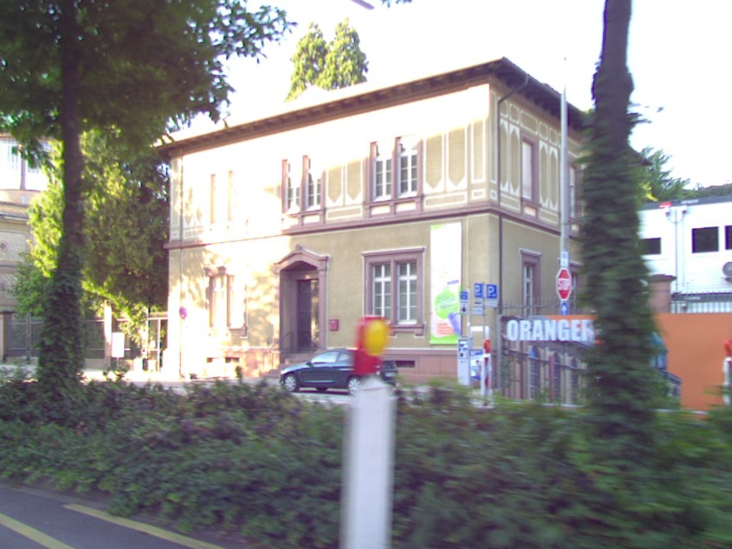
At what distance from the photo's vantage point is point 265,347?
30.0 m

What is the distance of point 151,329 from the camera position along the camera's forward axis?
35.9 m

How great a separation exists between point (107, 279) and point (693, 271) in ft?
80.1

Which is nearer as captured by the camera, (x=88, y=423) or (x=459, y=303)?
(x=88, y=423)

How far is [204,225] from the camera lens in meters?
32.7

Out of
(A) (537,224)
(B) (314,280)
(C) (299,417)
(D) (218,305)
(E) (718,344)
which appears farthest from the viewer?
(D) (218,305)

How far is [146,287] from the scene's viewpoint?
116 ft

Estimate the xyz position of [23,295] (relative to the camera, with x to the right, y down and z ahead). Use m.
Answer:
(-20.85, 1.25, 44.35)

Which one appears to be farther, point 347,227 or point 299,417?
point 347,227

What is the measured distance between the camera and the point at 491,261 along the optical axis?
24350 mm

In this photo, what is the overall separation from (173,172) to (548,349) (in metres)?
23.7

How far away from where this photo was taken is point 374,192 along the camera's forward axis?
2760 cm

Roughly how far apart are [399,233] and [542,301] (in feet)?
20.2

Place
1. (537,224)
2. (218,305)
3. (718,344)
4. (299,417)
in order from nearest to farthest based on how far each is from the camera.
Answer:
(299,417) → (718,344) → (537,224) → (218,305)

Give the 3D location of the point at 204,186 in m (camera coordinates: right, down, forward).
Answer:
(-7.21, -3.79, 32.90)

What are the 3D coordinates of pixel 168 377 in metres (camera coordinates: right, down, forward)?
(-8.95, 4.52, 32.92)

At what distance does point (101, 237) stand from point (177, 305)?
451 centimetres

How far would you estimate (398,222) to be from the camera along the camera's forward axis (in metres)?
26.3

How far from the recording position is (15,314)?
46256mm

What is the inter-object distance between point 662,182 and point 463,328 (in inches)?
1621

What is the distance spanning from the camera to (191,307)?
32.8m

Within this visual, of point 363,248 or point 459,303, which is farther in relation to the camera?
point 363,248

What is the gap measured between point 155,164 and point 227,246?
25.9 feet
